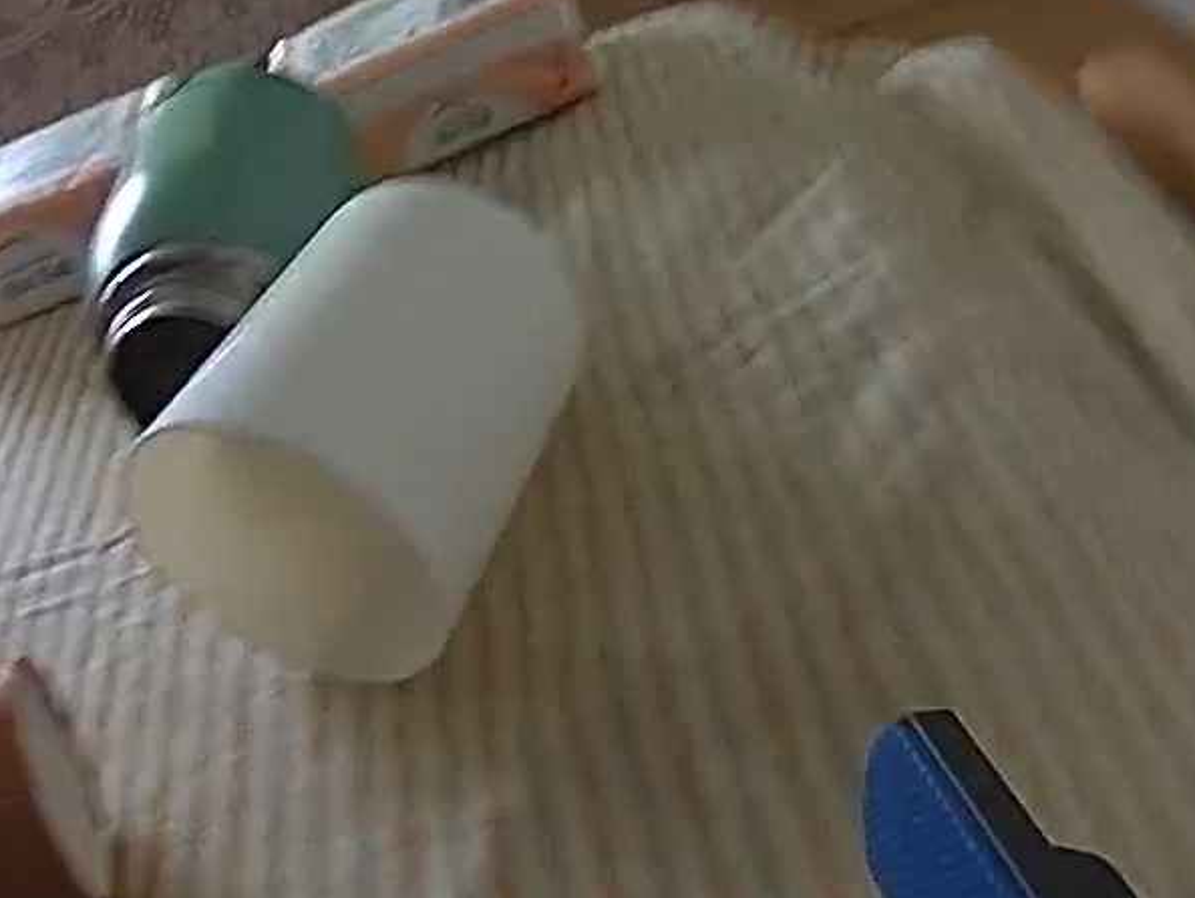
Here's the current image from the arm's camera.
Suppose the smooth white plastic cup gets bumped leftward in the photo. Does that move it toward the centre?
No

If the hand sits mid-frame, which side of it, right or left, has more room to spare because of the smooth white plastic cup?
Right

